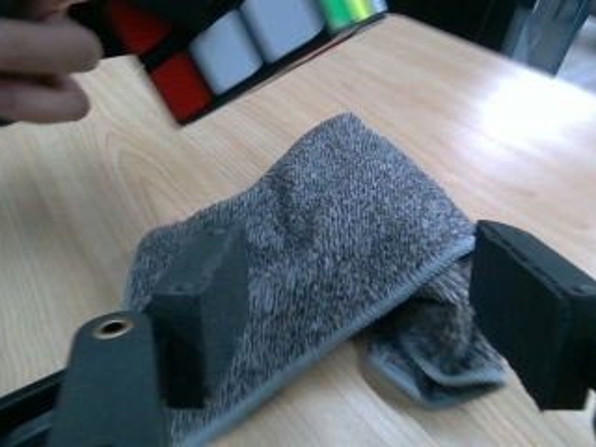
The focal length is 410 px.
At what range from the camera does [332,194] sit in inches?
8.21

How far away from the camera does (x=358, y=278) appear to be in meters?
0.174

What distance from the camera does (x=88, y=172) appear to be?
0.288m

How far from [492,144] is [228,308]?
32.4 cm

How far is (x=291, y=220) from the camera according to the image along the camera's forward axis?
0.213m

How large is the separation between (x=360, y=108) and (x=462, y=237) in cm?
23.4

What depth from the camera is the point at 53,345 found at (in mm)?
189

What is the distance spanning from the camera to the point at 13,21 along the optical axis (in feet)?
0.517

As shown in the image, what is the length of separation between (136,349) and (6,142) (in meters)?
0.323

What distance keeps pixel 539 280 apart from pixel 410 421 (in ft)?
0.393

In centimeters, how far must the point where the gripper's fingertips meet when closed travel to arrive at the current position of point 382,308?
6.2

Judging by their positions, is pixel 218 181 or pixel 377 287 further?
pixel 218 181

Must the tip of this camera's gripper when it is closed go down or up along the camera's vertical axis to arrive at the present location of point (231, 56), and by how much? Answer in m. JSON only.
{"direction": "up", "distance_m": 0.067}

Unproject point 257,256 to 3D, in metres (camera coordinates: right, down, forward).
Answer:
(-0.020, 0.016, 0.206)

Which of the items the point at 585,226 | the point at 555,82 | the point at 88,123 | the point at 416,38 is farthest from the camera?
the point at 416,38

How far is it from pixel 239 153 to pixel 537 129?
27.5 cm

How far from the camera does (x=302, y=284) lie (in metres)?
0.180

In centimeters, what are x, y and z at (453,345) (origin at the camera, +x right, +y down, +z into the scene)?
(6.5, 5.1, 16.4)

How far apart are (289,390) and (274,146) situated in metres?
0.197

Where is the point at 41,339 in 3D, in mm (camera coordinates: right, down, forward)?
(-116, 53, 191)

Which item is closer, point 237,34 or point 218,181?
point 237,34

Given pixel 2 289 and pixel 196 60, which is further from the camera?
pixel 2 289

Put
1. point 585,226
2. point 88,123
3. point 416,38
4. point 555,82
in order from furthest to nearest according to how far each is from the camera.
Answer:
point 416,38, point 555,82, point 88,123, point 585,226

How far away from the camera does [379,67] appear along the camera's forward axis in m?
0.448

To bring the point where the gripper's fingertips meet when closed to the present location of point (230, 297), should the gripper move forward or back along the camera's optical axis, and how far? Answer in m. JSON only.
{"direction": "back", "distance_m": 0.028}

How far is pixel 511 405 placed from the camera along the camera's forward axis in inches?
6.77

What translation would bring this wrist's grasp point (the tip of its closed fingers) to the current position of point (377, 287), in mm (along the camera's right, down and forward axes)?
(17, 19, 57)
